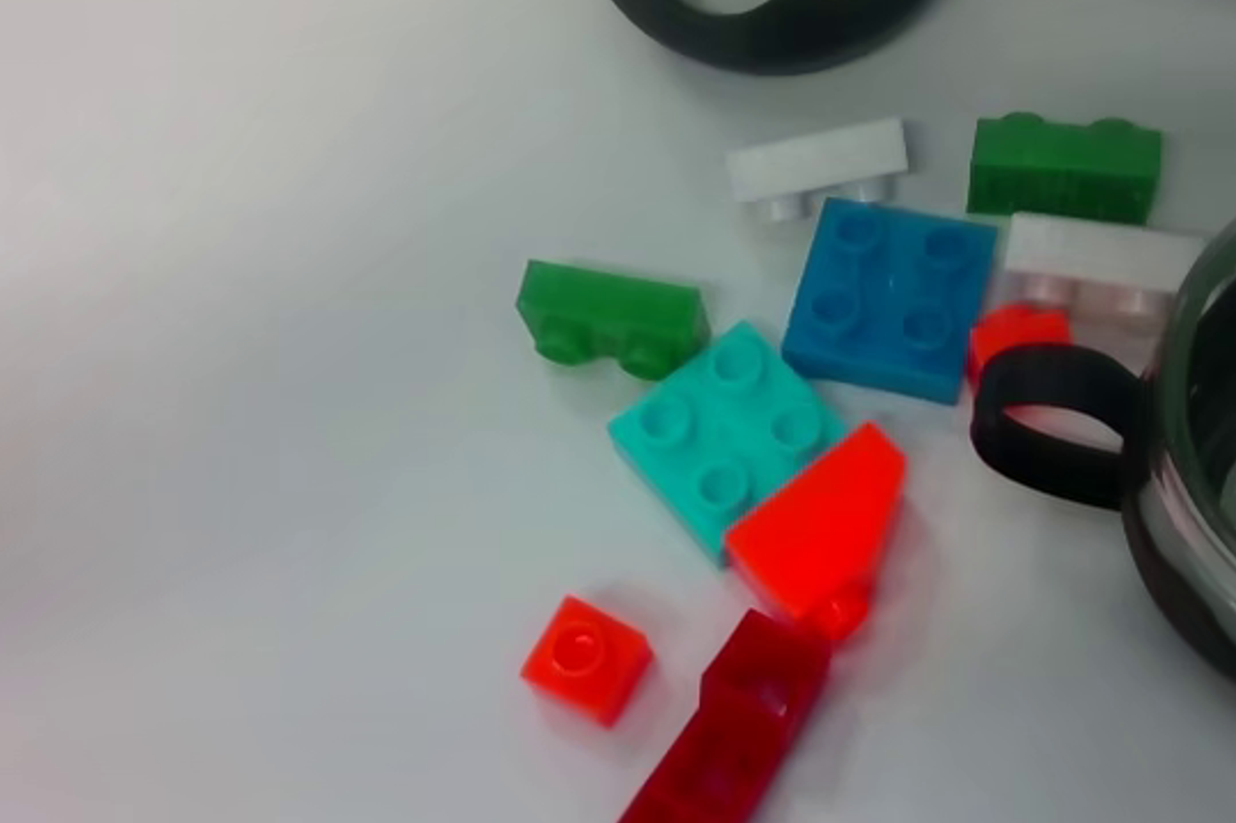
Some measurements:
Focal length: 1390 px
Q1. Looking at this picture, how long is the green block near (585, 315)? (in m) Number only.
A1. 0.033

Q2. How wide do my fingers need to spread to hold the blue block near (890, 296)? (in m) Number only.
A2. 0.030

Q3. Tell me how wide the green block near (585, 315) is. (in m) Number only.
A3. 0.014

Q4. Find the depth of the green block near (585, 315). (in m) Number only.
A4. 0.243

